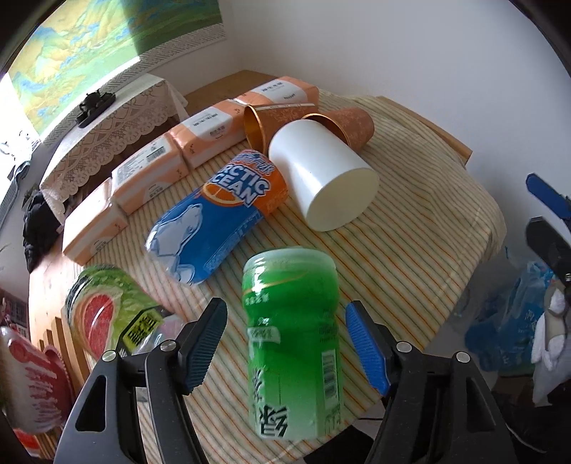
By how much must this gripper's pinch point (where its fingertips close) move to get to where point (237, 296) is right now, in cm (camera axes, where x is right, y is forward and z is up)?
(-4.3, 5.9, -1.2)

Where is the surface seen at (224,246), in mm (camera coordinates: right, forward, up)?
(-50, 172, -3)

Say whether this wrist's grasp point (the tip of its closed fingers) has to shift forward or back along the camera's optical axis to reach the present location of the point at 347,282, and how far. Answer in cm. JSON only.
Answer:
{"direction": "forward", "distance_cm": 5.6}

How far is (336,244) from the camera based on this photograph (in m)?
0.20

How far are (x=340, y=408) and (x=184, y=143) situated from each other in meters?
0.32

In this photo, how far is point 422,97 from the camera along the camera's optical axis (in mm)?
582

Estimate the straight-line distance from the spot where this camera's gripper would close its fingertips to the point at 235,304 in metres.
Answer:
0.07

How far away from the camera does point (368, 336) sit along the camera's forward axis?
84 millimetres

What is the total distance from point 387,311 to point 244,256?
0.14m

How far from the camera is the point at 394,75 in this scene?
0.61m

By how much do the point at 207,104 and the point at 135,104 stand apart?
1.834 feet

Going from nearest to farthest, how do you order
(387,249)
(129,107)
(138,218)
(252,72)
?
(387,249)
(138,218)
(129,107)
(252,72)

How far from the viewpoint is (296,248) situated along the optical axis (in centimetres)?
13.3

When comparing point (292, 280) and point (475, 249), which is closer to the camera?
point (292, 280)

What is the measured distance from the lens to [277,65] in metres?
1.06

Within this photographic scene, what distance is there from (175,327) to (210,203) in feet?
0.32

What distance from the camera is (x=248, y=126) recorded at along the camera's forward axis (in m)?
0.27

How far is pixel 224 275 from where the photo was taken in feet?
0.65

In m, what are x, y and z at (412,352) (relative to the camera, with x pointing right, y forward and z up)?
(0.049, 0.068, -0.043)

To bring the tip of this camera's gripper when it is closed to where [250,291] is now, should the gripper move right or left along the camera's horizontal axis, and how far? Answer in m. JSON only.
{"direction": "left", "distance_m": 0.022}

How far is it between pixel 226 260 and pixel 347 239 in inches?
4.64

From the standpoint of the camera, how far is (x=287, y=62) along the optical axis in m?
0.99

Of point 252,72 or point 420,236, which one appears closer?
point 420,236

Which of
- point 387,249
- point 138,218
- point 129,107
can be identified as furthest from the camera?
point 129,107

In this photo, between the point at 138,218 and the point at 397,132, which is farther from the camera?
the point at 397,132

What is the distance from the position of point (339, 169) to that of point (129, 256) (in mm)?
252

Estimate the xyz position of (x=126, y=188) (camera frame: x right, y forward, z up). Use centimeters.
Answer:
(-20.9, 22.3, 7.1)
